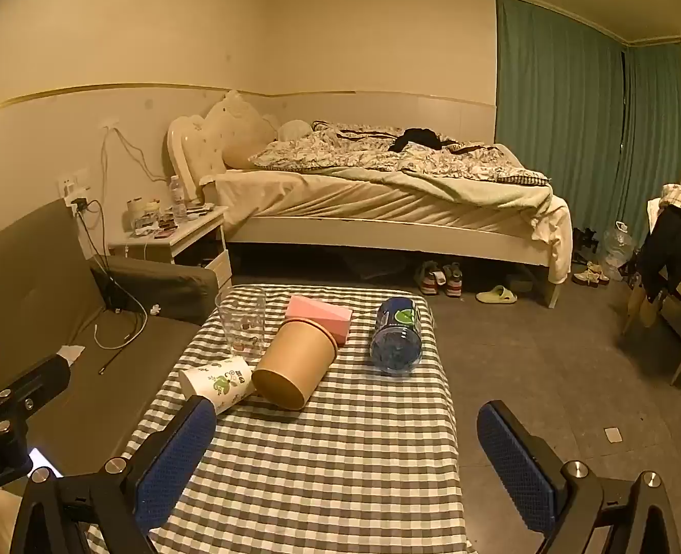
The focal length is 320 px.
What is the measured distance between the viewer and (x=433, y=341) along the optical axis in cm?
49.2

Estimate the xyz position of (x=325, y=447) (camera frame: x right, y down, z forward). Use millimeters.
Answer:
(-18, 191, 317)

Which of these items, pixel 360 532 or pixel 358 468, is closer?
pixel 360 532

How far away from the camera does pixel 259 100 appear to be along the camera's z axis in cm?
241.8

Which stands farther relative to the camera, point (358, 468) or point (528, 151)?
point (528, 151)

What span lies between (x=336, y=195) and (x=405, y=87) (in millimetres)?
1730

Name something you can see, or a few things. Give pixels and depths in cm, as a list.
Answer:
- brown paper cup (297, 363): 34.7 cm

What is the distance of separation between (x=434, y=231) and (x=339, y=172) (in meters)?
0.536

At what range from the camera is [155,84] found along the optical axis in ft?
3.929

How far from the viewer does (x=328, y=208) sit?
1.493 m

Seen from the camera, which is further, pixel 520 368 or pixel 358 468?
pixel 520 368

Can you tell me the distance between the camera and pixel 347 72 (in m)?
2.429

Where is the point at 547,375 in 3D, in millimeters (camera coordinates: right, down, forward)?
(863, 387, 1056)

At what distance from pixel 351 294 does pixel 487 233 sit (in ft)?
3.507

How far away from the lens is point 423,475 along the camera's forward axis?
0.278 metres

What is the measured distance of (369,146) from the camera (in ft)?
6.234

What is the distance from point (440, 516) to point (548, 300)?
1678 mm

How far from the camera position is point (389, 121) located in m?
2.585
